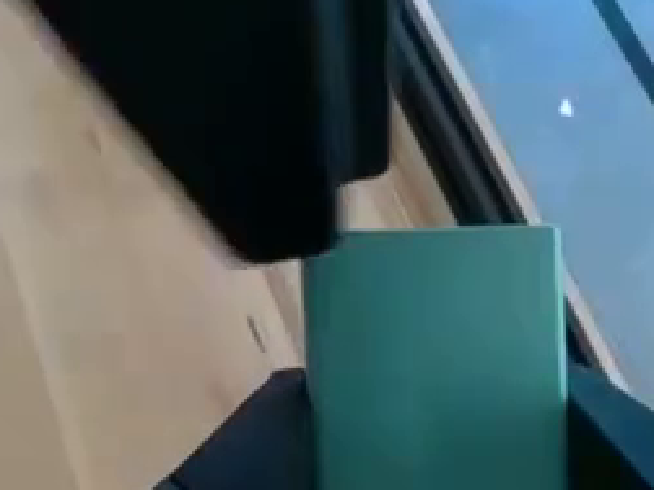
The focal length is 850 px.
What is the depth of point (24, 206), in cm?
30.9
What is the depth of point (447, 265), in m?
0.095
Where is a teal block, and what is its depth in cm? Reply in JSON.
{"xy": [437, 320], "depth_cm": 9.5}
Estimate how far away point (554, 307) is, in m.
0.095
